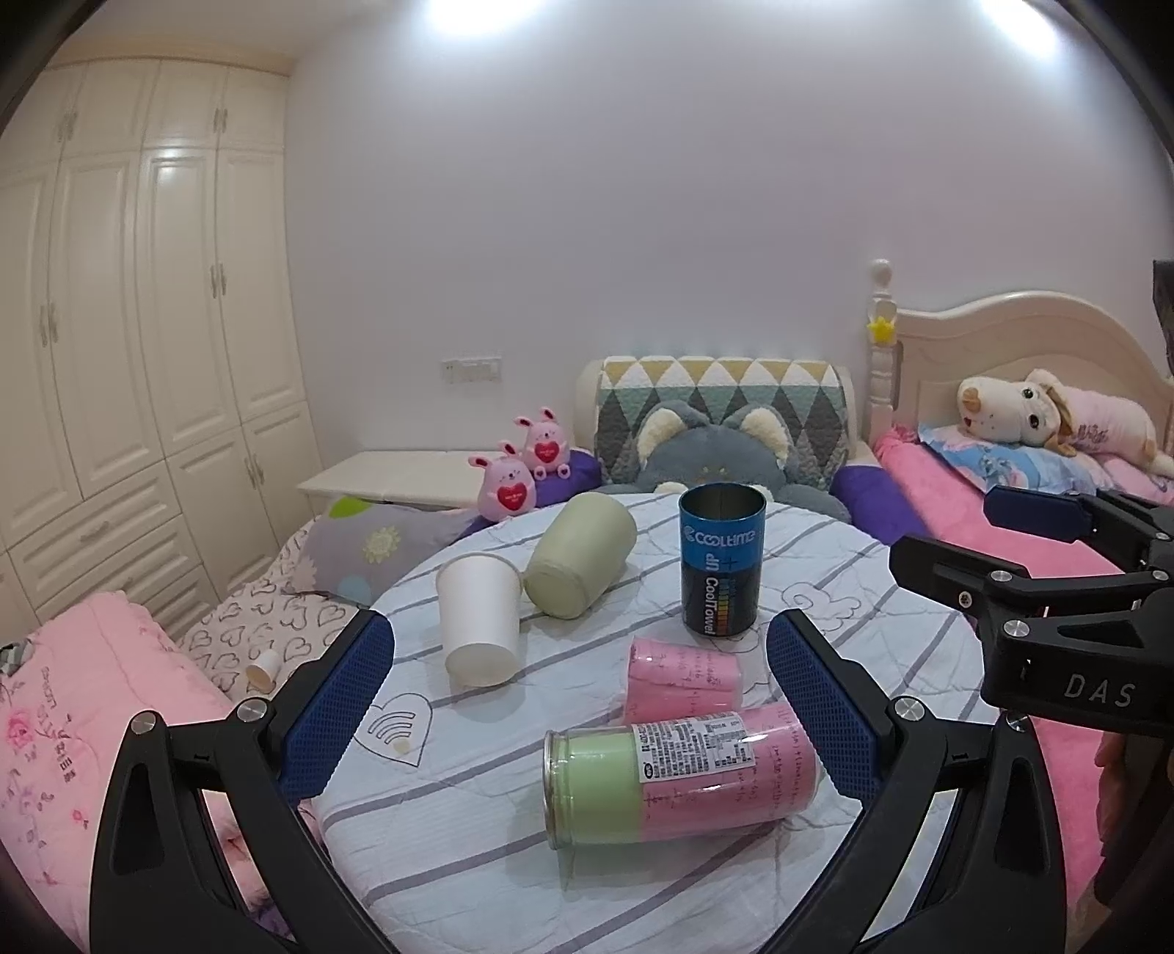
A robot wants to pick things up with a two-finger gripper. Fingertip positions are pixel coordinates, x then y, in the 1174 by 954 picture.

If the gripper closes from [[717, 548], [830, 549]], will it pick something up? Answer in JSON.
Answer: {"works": false, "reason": "slips"}

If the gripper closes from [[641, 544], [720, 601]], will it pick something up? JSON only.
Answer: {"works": false, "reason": "misses"}

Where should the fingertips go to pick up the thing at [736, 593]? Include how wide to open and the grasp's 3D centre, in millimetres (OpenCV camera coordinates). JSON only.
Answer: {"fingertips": [[659, 550], [779, 558]], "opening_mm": 88, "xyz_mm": [102, 51, 309]}

